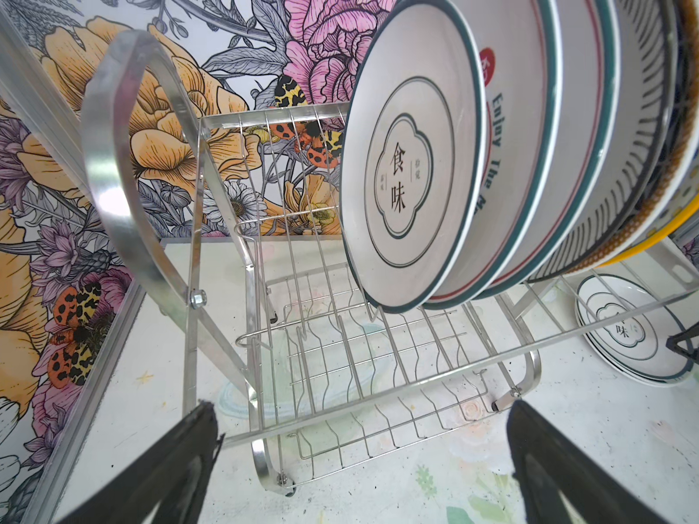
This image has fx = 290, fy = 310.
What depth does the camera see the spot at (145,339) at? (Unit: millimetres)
approx. 500 mm
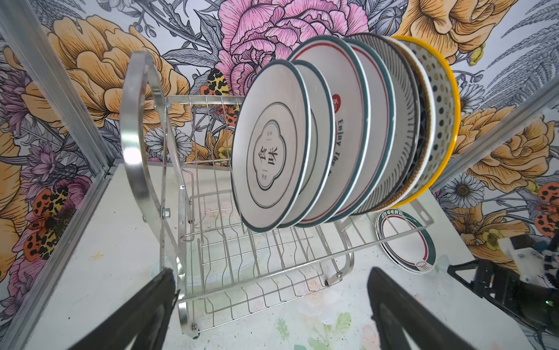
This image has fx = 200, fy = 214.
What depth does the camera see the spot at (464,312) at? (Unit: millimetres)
approx. 517 mm
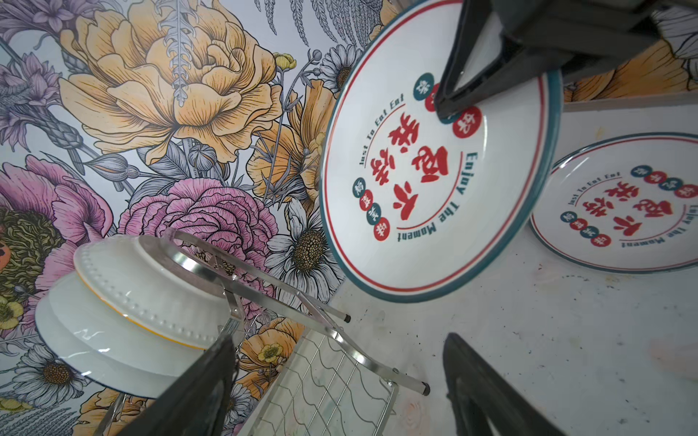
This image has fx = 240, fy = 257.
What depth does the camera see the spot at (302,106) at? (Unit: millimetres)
approx. 549 mm
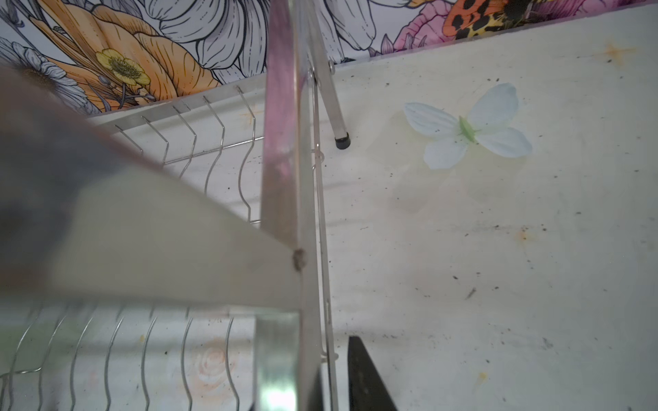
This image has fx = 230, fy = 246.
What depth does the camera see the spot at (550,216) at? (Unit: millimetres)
approx. 179 mm
